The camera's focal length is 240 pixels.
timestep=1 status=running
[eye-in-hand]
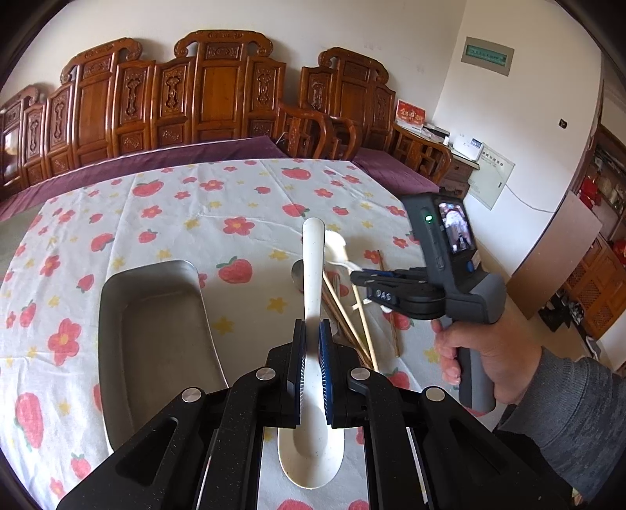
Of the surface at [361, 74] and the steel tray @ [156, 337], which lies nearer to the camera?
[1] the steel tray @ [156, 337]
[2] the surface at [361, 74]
[1]

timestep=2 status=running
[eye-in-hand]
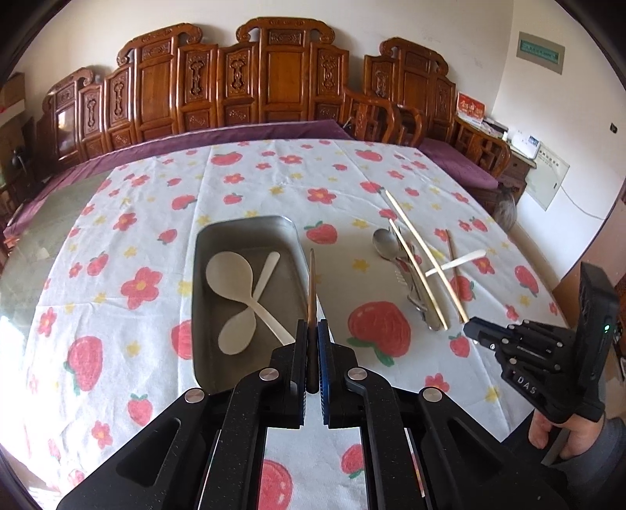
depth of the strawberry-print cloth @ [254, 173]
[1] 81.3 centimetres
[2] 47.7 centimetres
[2]

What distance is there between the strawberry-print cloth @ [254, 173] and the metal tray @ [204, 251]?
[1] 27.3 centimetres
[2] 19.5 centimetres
[1]

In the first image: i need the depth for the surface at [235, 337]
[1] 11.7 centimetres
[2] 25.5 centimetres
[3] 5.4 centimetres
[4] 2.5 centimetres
[2]

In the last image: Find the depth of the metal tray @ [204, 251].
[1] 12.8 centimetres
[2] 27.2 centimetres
[2]

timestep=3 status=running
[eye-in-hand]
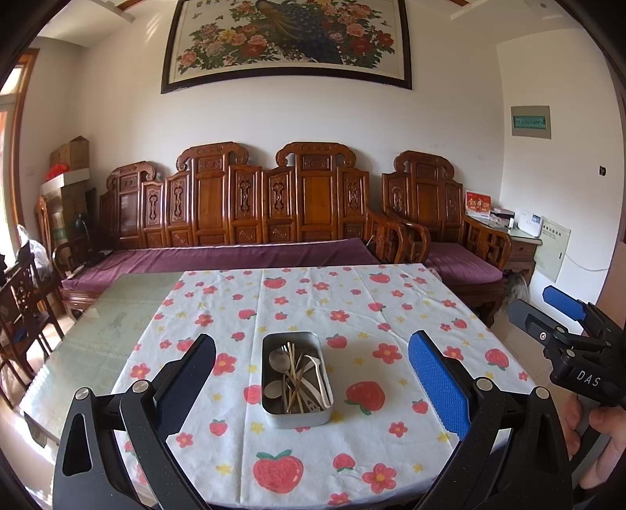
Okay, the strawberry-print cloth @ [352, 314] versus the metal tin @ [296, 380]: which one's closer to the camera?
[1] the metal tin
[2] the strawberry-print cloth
[1]

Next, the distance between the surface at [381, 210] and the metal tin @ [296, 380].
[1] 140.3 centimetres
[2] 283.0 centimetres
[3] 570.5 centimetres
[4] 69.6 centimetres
[1]

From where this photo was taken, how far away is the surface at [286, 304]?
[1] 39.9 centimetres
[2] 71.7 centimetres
[2]

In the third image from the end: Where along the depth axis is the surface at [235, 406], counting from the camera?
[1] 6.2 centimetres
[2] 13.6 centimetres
[1]

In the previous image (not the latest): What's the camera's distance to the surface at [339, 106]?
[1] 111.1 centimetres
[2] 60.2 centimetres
[1]

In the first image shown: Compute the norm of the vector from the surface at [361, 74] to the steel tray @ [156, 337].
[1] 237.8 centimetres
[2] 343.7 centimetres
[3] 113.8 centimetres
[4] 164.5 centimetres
[4]

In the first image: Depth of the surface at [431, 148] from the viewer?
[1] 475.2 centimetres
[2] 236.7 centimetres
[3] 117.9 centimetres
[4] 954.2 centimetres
[3]

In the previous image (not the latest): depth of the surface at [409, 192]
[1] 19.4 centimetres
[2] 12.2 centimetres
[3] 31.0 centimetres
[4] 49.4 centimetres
[4]

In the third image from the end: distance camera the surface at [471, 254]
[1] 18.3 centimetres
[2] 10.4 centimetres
[1]

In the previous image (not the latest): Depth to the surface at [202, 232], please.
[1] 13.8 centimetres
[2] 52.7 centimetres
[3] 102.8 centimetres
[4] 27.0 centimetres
[4]

